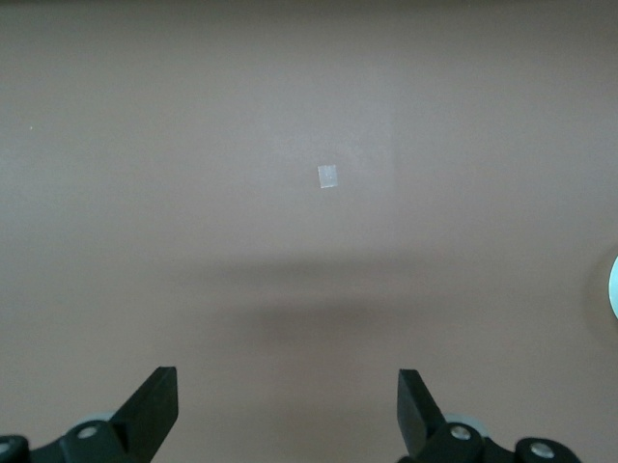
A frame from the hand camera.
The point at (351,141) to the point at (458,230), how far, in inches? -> Around 7.6in.
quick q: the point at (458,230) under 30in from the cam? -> yes
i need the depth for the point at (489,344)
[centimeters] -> About 53.9cm from the camera.
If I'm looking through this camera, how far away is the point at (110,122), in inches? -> Looks like 20.5in.
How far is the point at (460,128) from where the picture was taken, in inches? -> It's roughly 20.1in from the lens.
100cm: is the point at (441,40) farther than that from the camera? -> no
